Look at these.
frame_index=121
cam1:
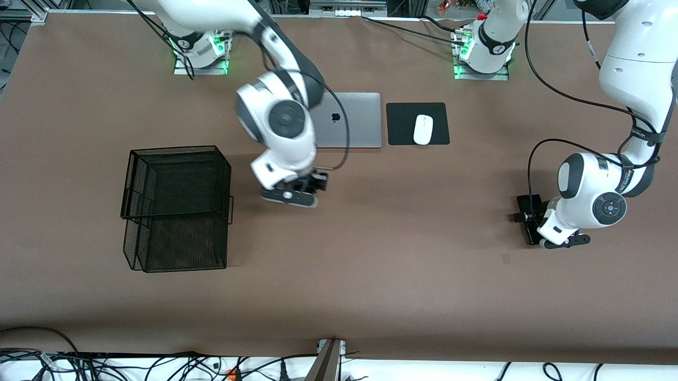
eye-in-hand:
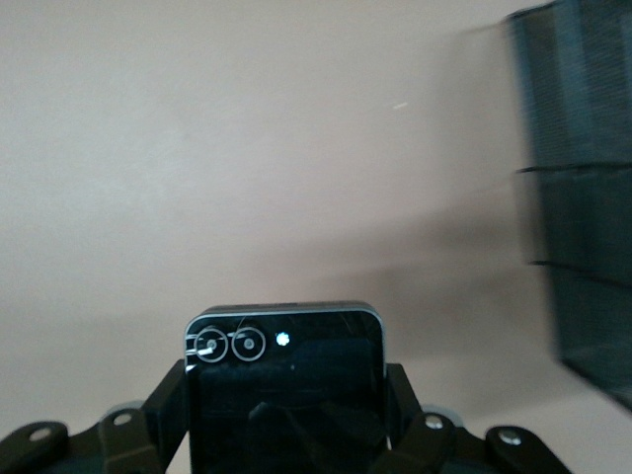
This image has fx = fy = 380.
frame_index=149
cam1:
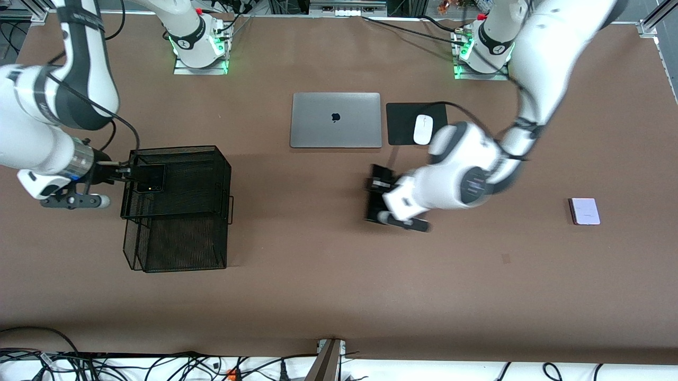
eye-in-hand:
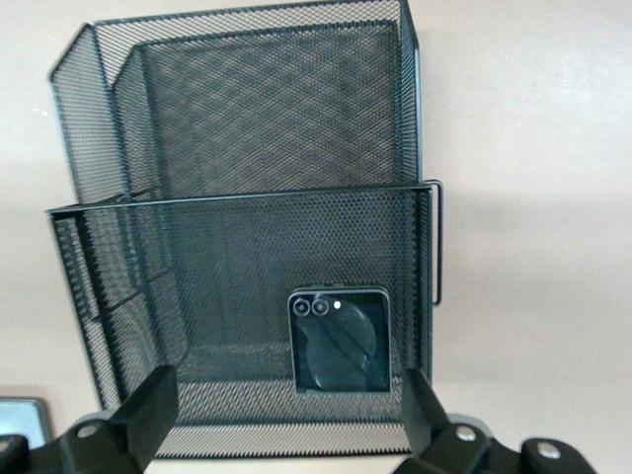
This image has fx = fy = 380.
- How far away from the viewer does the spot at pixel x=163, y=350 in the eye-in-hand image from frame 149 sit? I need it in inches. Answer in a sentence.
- The camera is separated from the spot at pixel x=163, y=350 in the eye-in-hand image from frame 149 by 15.3 inches.
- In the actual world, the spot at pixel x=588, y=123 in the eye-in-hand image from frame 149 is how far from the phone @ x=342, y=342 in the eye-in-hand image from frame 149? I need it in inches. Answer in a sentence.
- Going straight from the spot at pixel x=588, y=123 in the eye-in-hand image from frame 149 to the phone @ x=342, y=342 in the eye-in-hand image from frame 149 covers 12.4 inches.
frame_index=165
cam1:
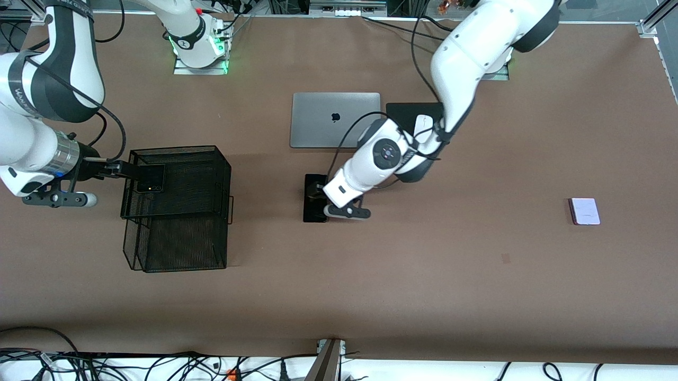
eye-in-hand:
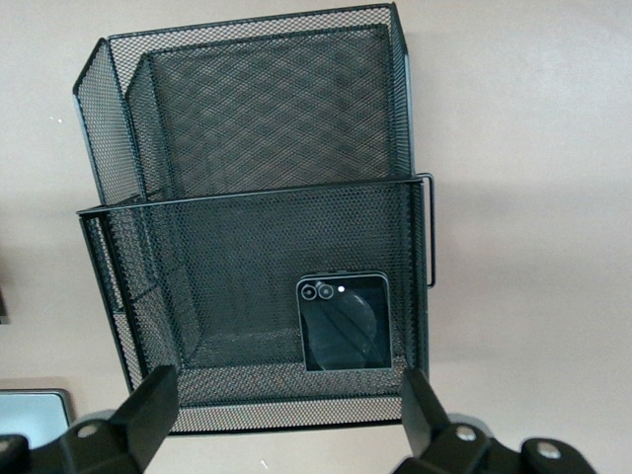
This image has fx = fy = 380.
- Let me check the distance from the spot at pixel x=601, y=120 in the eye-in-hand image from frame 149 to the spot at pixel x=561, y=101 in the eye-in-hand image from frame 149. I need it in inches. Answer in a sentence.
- The straight-line distance between the spot at pixel x=601, y=120 in the eye-in-hand image from frame 149 and the spot at pixel x=561, y=101 in the eye-in-hand image from frame 149 is 1.7 inches.
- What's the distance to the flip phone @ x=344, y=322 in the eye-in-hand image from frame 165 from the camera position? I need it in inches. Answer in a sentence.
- Looking through the camera, the flip phone @ x=344, y=322 in the eye-in-hand image from frame 165 is about 11.9 inches away.
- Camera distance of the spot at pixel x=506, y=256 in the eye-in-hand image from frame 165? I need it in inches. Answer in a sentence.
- Along the camera's viewing axis, the spot at pixel x=506, y=256 in the eye-in-hand image from frame 165 is 16.9 inches out.
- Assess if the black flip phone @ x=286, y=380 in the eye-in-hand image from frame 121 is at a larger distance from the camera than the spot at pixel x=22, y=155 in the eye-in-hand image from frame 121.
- No
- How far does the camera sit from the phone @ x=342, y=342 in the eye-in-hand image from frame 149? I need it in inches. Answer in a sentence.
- The phone @ x=342, y=342 in the eye-in-hand image from frame 149 appears at a camera distance of 10.7 inches.
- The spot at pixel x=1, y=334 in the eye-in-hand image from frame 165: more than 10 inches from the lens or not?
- Yes
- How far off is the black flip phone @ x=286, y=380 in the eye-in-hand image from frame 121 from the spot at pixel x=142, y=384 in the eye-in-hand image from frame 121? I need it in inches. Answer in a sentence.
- From the spot at pixel x=142, y=384 in the eye-in-hand image from frame 121 to the black flip phone @ x=286, y=380 in the eye-in-hand image from frame 121 it is 10.9 inches.
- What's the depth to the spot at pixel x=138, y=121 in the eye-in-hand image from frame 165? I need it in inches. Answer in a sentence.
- The camera is separated from the spot at pixel x=138, y=121 in the eye-in-hand image from frame 165 by 14.3 inches.
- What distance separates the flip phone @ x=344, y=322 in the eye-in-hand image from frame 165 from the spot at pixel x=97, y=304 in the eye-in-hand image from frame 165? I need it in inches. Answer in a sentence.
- The actual distance between the flip phone @ x=344, y=322 in the eye-in-hand image from frame 165 and the spot at pixel x=97, y=304 in the eye-in-hand image from frame 165 is close to 13.2 inches.
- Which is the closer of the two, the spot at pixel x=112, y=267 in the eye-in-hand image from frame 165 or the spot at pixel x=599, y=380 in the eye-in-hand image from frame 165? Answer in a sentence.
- Weighing the spot at pixel x=112, y=267 in the eye-in-hand image from frame 165 against the spot at pixel x=599, y=380 in the eye-in-hand image from frame 165 for camera distance, the nearer is the spot at pixel x=112, y=267 in the eye-in-hand image from frame 165.
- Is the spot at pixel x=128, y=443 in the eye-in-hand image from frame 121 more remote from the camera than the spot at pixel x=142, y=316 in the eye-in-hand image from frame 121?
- No
